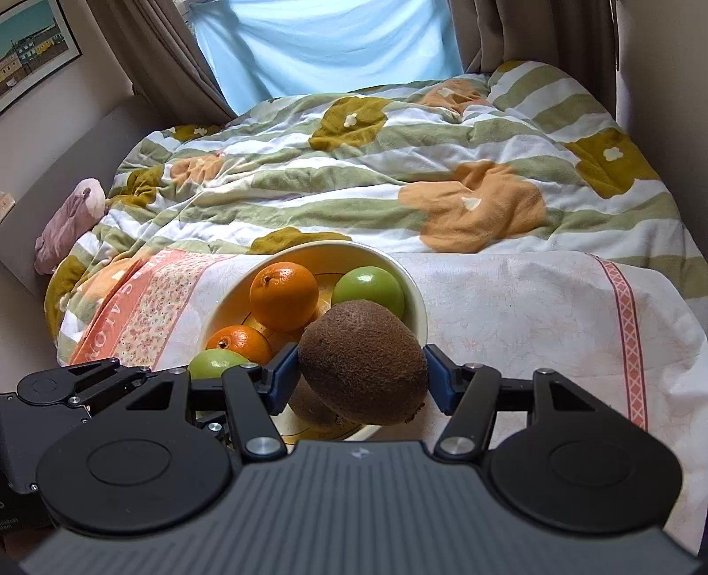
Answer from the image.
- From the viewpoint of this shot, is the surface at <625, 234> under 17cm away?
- No.
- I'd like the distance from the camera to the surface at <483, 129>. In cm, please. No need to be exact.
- Roughly 68cm.
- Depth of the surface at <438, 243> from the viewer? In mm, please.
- Roughly 555mm.
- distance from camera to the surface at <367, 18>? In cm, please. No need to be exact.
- Roughly 107cm.
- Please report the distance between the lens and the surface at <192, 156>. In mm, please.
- Roughly 1115mm.
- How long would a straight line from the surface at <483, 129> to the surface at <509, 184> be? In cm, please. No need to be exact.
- Roughly 19cm.
